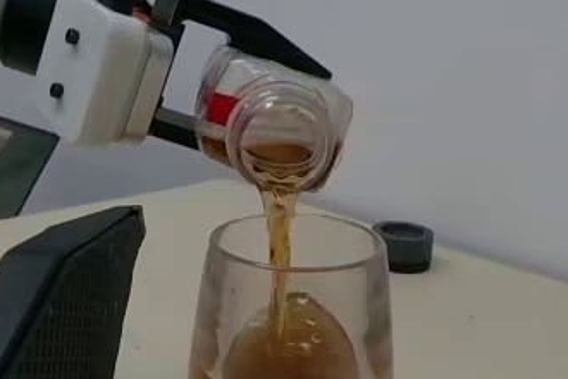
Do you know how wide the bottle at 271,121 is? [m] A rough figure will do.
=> 0.06
